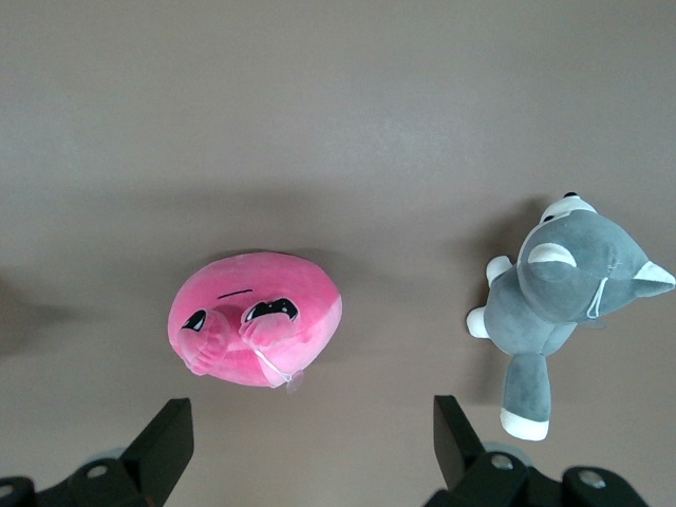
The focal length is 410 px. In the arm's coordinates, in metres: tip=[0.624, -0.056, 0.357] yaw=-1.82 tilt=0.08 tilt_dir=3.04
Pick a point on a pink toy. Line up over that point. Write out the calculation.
Pink toy: at (255, 316)
Spot straight below the gripper: (325, 247)
Offset right in the image ≈ -0.057 m
Offset up in the image ≈ -0.027 m
Image right, in the arm's axes = (cos(yaw), sin(yaw)) = (cos(-1.82), sin(-1.82)) = (-0.247, -0.969)
Image up, in the arm's axes = (-sin(yaw), cos(yaw)) = (0.969, -0.247)
Move = offset right × image right + offset up × image up = -0.057 × (-0.247, -0.969) + (-0.027) × (0.969, -0.247) = (-0.012, 0.062) m
Goal = tip + move = (0.624, -0.056) + (-0.012, 0.062) = (0.612, 0.006) m
Distance to move = √((-0.012)² + 0.062²) = 0.063 m
Lined up before moving (within 0.02 m)? 0.063 ≥ 0.02, so no
